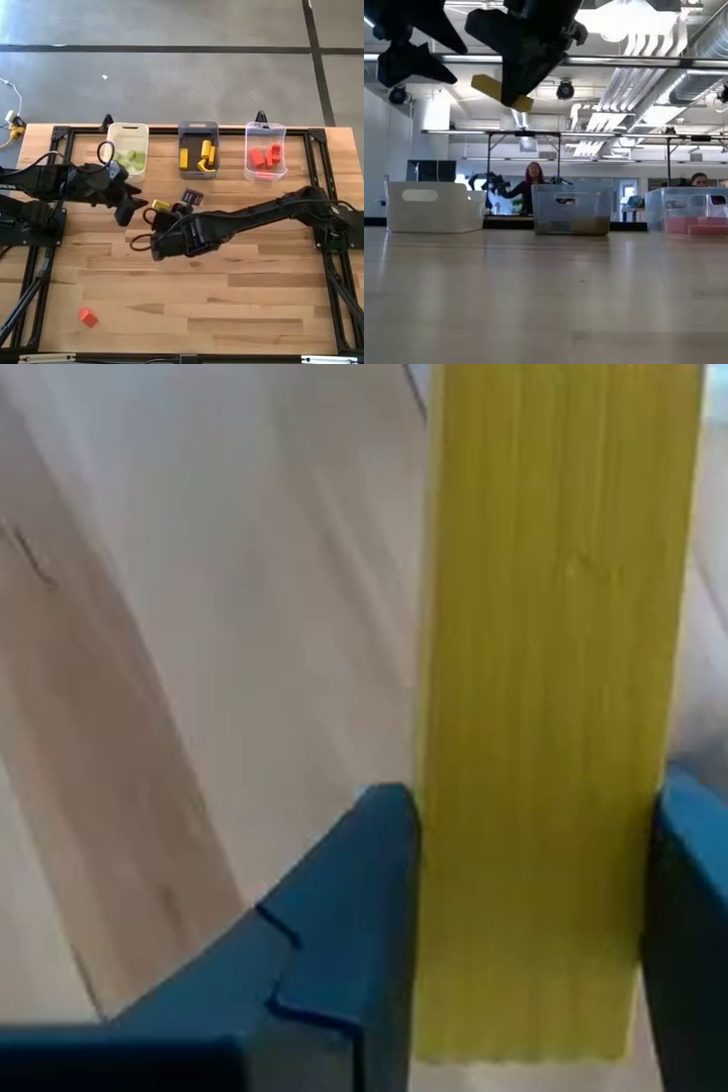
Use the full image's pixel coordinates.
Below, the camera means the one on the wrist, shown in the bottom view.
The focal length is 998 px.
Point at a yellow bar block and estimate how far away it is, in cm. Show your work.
Pixel: (566, 623)
Opposite edges: (418, 698), (666, 710)
Size in the image = sqrt((666 - 418)^2 + (710 - 698)^2) = 248 px
True size ≈ 2.4 cm
Depth = focal length * true size / size in the image = 998 * 2.4 / 248 = 9.7 cm
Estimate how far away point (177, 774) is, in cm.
26.1
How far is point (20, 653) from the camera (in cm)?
25.0
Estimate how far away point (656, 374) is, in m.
0.09
